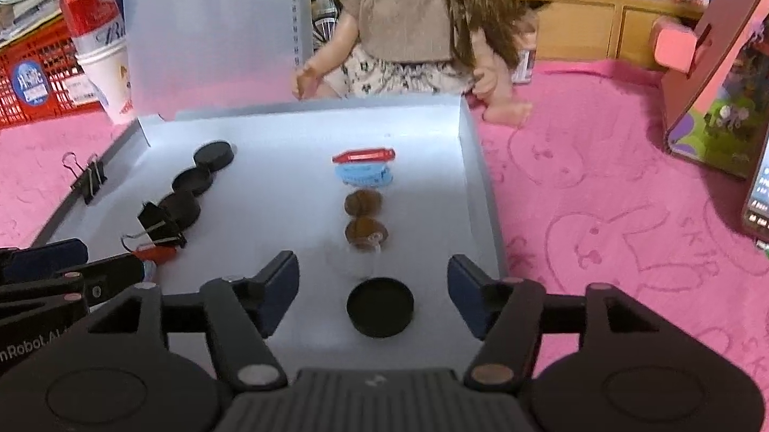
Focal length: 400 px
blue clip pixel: 362,175
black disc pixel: 380,306
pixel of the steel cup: Can't see any steel cup.
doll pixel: 409,9
